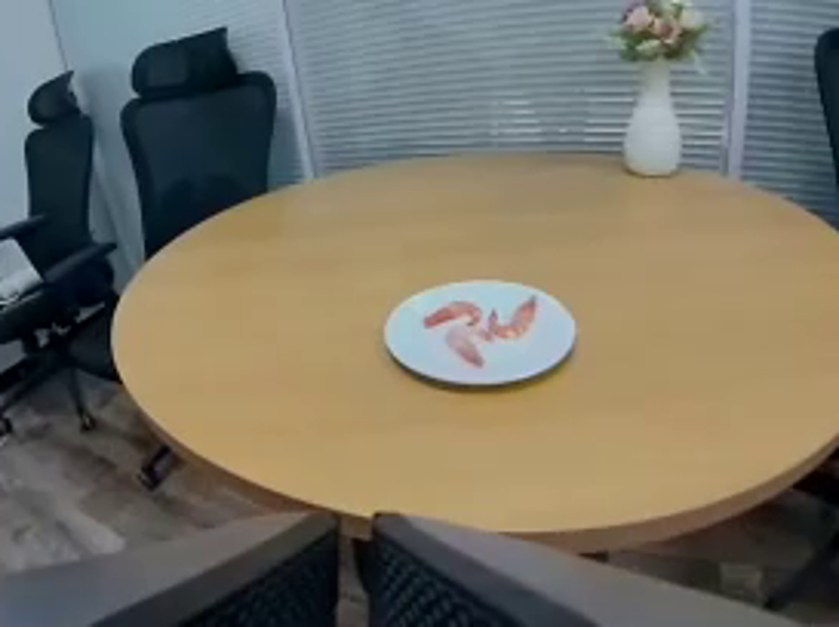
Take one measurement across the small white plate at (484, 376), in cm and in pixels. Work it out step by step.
Physical size ≈ 15.1 cm
Opposite edges: (385, 333), (576, 333)
Size in the image = 576 − 385 = 191 px
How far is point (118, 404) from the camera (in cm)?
153.8
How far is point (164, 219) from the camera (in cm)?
131.9
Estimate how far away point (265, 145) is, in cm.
122.7
